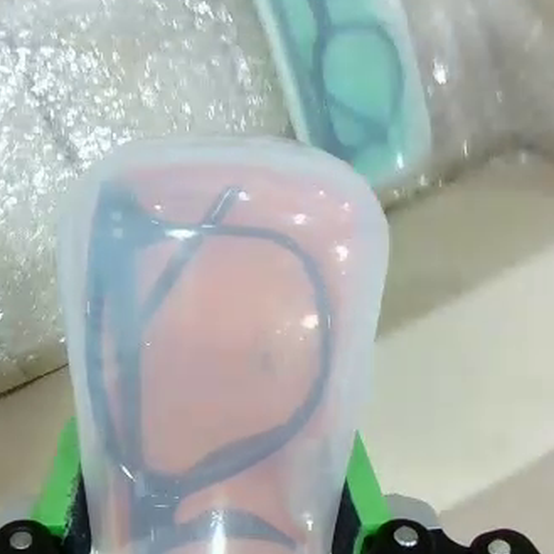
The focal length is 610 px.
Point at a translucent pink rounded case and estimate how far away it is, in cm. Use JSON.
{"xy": [219, 396], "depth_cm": 11.6}
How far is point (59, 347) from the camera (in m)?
0.32
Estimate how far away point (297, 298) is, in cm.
11.2
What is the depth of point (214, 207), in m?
0.11
